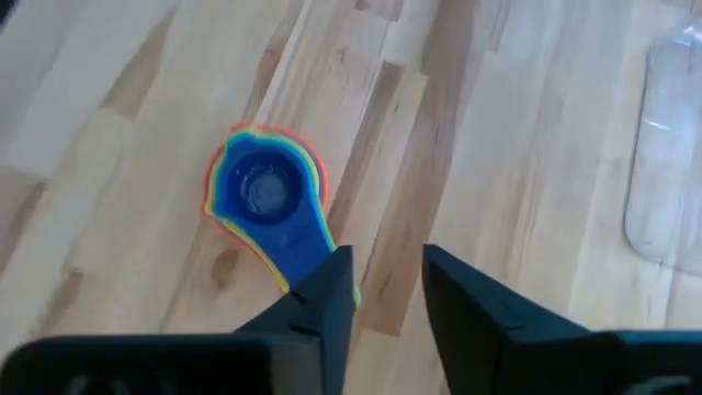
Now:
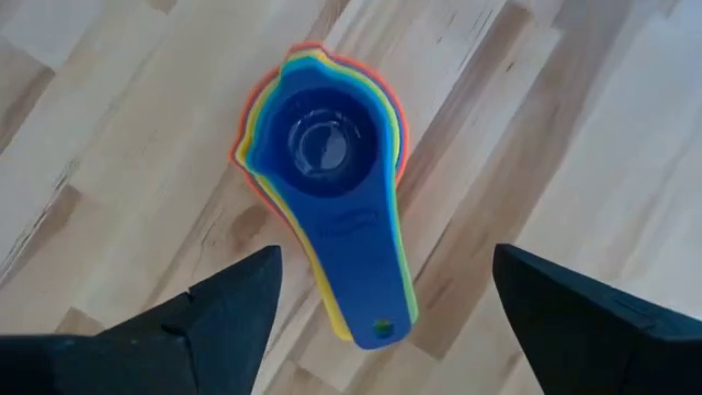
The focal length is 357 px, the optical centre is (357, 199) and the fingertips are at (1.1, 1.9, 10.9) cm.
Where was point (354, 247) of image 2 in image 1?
[301, 255]
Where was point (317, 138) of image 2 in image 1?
[261, 186]
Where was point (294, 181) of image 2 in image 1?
[250, 219]
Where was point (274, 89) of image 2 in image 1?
[224, 158]
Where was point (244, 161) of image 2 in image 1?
[211, 212]
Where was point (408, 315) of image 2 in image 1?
[354, 302]
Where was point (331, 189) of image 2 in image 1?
[277, 218]
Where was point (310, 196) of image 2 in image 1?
[264, 226]
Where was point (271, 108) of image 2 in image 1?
[224, 172]
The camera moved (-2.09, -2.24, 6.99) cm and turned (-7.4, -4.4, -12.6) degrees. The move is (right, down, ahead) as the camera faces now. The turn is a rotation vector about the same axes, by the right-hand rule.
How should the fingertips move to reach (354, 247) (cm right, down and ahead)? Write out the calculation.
Match in image 1: (301, 255)
Lens distortion: small
Without the rotation = (301, 255) rotated by (7.4, 4.4, 12.6) degrees = (323, 198)
Shift in y = 198 - 247 = -49 px
Pixels from centre = 198 - 199 = -1 px
Depth = (focal length × move down - pixels from centre × move ahead) / shift = (357 × (-2.24) - (-1) × 6.99) / (-49) = (-799.68 - (-6.99)) / (-49) = -792.69 / (-49) = 16.2 cm
Right of the camera = (x - centre x) × depth / focal length = (354 - 357) × 16.2 / 357 = -0.1 cm
Down from the camera = (y - centre y) × depth / focal length = (247 - 199) × 16.2 / 357 = 2.2 cm
Offset = (right, down, depth) - fingertips = (-0.1, 2.2, 16.2) - (1.1, 1.9, 10.9) = (-1.2, 0.3, 5.3) cm
Between the fingers? no
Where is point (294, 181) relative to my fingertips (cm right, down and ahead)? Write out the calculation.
Match in image 1: (250, 219)
Lens distortion: small
Without the rotation = (250, 219) rotated by (7.4, 4.4, 12.6) degrees = (282, 153)
Shift in y = 153 - 181 = -28 px
Pixels from centre = 153 - 199 = -46 px
Depth = (focal length × move down - pixels from centre × move ahead) / shift = (357 × (-2.24) - (-46) × 6.99) / (-28) = (-799.68 - (-321.54)) / (-28) = -478.14 / (-28) = 17.1 cm
Right of the camera = (x - centre x) × depth / focal length = (294 - 357) × 17.1 / 357 = -3.0 cm
Down from the camera = (y - centre y) × depth / focal length = (181 - 199) × 17.1 / 357 = -0.9 cm
Offset = (right, down, depth) - fingertips = (-3.0, -0.9, 17.1) - (1.1, 1.9, 10.9) = (-4.1, -2.8, 6.2) cm
Between the fingers? no
